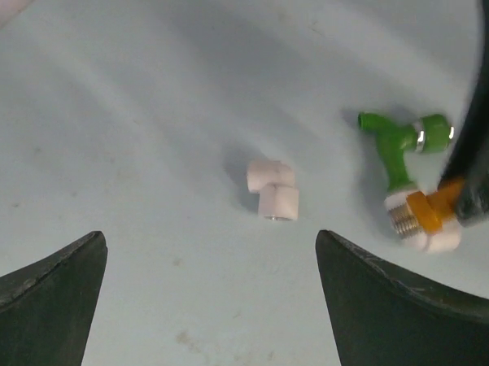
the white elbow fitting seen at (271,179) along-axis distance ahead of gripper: 14.1 cm
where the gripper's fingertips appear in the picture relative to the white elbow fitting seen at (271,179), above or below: Below
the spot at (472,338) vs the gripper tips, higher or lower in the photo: Lower
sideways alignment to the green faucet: Right 20.4 cm
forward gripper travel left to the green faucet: 17.7 cm
